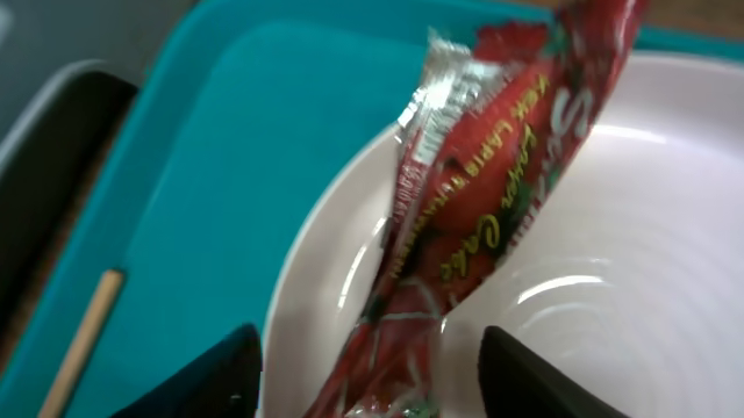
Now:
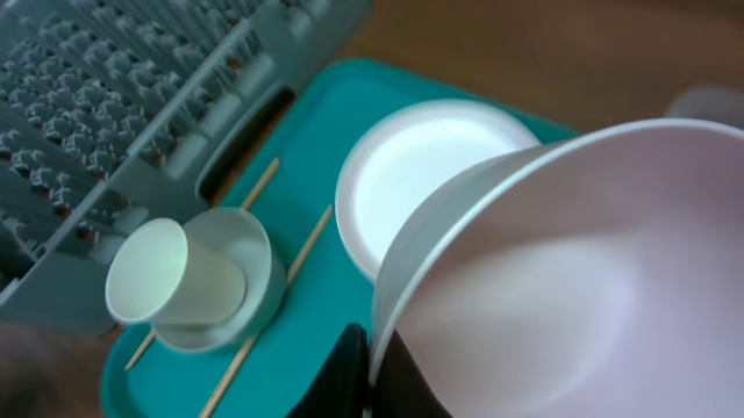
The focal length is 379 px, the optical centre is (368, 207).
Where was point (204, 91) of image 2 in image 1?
out of view
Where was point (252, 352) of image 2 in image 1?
out of view
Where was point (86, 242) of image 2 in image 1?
out of view
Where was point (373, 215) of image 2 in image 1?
out of view
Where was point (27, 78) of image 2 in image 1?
out of view
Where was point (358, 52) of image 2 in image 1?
out of view
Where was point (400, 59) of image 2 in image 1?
out of view
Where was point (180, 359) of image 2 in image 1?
out of view
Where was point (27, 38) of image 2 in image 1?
out of view
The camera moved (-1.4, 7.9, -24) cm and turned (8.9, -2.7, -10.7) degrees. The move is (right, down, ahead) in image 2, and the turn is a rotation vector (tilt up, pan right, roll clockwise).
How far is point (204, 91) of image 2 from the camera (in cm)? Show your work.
Same point in image 1: out of view, so can't triangulate
Depth by eye: about 34.4 cm
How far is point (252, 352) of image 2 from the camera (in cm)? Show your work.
Same point in image 1: out of view, so can't triangulate
Depth by eye: about 32.6 cm
